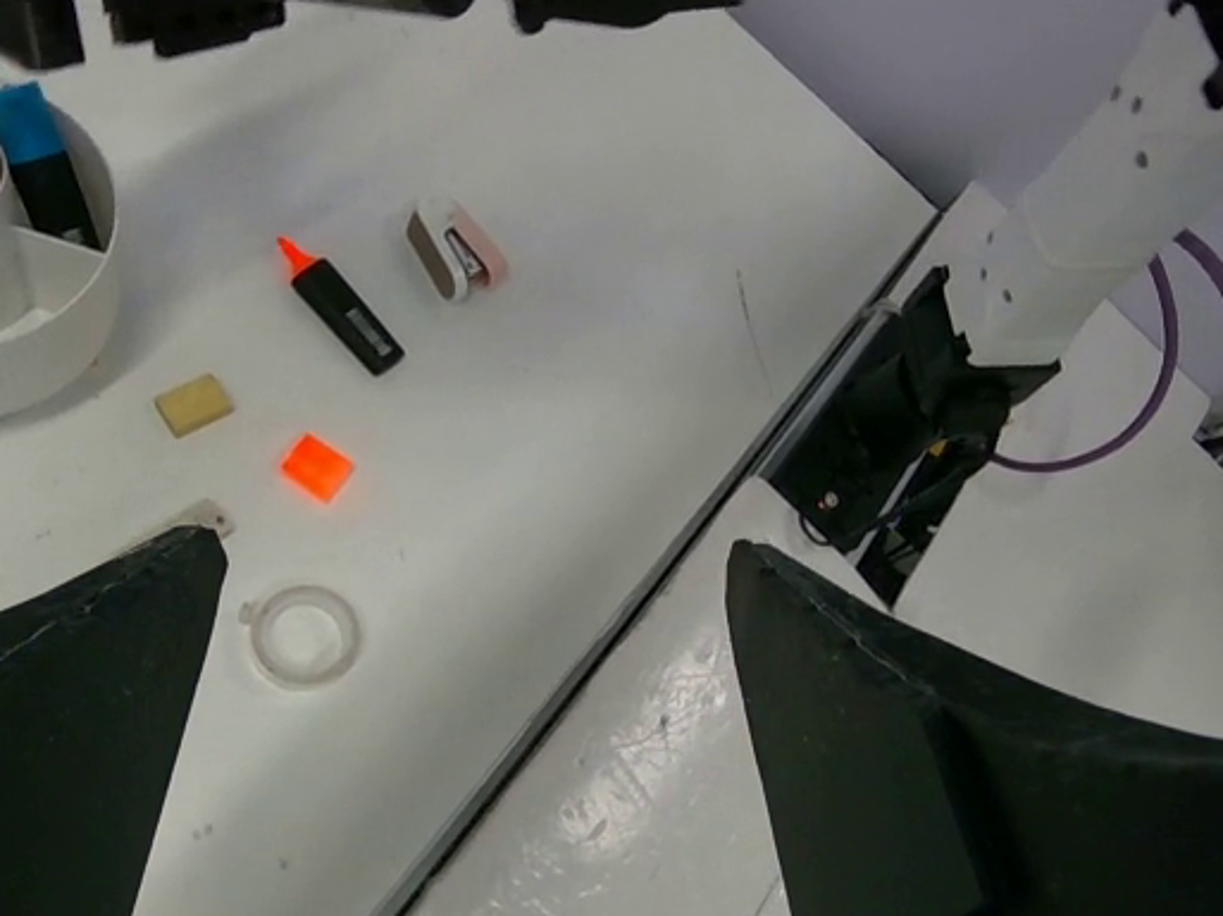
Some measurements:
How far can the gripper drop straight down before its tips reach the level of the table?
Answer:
339 millimetres
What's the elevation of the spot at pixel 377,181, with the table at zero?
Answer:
0 millimetres
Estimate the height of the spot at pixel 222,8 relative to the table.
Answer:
209 millimetres
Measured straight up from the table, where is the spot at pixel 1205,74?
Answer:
320 millimetres
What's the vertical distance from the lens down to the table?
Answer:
477 millimetres
